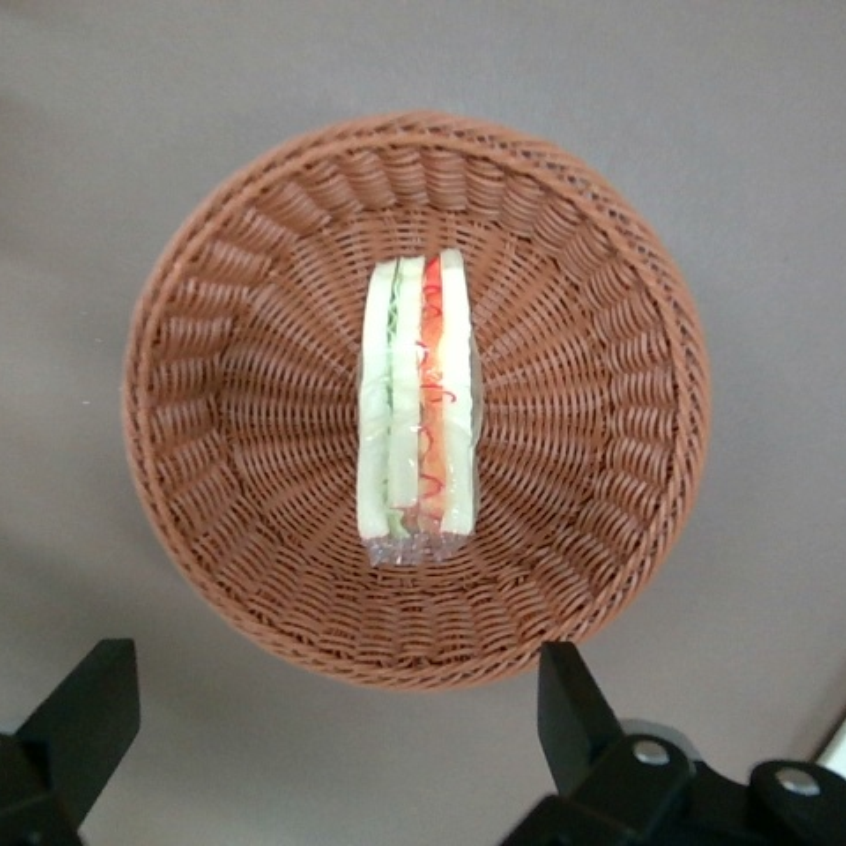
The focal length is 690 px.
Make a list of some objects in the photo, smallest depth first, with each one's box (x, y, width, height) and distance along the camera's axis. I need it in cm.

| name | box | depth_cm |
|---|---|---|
| wrapped sandwich | [356, 250, 125, 314] | 27.6 |
| brown wicker basket | [125, 113, 584, 576] | 38.5 |

